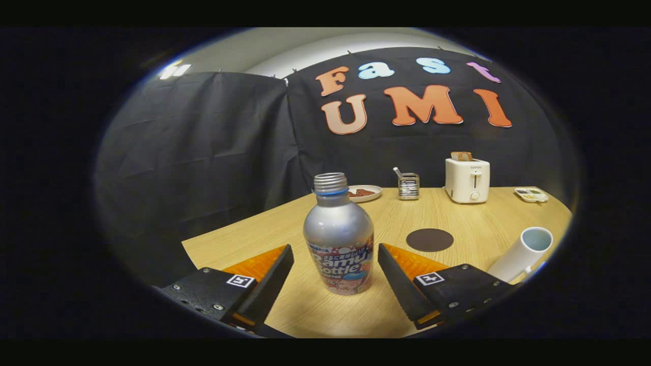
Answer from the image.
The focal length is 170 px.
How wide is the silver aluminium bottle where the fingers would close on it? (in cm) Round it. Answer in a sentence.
It measures about 7 centimetres.

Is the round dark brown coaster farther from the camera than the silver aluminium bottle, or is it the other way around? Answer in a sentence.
It's the round dark brown coaster.

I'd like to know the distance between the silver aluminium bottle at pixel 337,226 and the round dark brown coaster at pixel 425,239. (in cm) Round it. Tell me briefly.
Around 26 centimetres, point to point.

